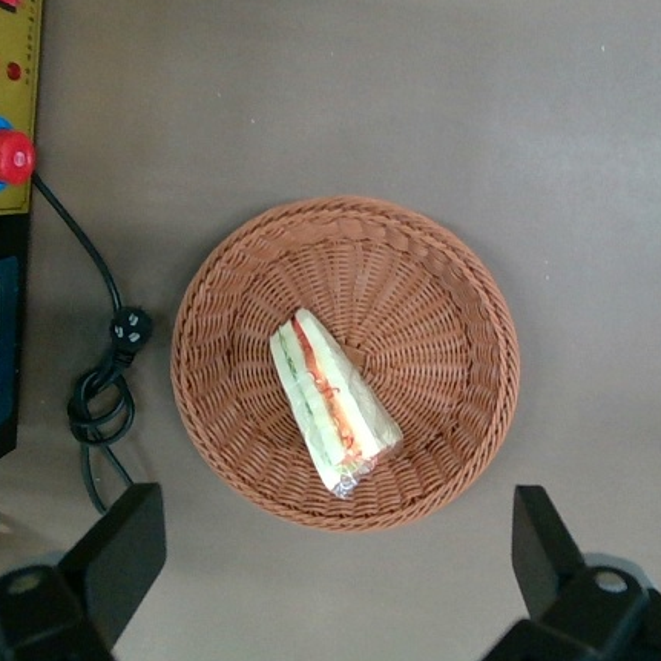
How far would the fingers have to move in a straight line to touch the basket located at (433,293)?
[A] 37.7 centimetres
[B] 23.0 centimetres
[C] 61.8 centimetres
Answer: A
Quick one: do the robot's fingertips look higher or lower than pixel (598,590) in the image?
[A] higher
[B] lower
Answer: A
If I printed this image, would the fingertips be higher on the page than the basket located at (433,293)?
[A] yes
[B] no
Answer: B
